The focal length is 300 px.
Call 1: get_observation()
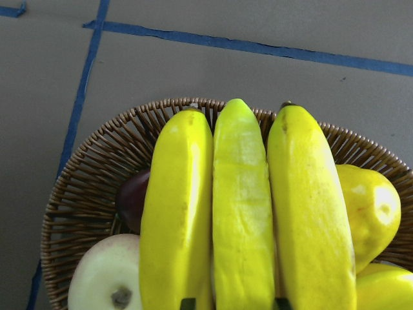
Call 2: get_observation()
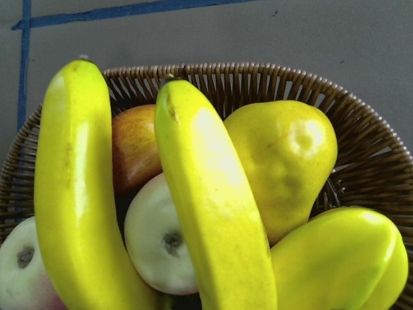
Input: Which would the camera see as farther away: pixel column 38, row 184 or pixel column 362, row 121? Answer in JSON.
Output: {"result": "pixel column 362, row 121"}
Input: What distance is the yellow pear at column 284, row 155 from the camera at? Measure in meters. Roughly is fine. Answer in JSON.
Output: {"result_m": 0.15}
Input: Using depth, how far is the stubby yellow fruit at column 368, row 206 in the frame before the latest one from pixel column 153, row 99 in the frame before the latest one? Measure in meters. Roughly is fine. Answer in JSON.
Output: {"result_m": 0.20}
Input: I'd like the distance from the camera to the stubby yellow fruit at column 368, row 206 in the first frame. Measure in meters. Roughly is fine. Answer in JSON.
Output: {"result_m": 0.18}
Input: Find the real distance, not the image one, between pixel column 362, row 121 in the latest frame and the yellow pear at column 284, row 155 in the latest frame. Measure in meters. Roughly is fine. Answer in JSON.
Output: {"result_m": 0.07}
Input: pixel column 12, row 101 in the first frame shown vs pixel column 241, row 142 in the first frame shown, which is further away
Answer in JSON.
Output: {"result": "pixel column 12, row 101 in the first frame shown"}
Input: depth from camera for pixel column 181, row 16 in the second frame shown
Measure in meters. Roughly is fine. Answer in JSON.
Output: {"result_m": 0.26}
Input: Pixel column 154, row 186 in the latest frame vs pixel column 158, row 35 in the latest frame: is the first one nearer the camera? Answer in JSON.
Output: {"result": true}
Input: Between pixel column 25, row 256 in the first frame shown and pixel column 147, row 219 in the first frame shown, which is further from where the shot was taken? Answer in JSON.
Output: {"result": "pixel column 25, row 256 in the first frame shown"}
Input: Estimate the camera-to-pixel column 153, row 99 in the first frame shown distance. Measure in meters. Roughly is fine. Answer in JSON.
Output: {"result_m": 0.29}
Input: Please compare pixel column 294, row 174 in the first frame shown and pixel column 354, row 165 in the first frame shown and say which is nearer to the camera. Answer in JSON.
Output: {"result": "pixel column 294, row 174 in the first frame shown"}
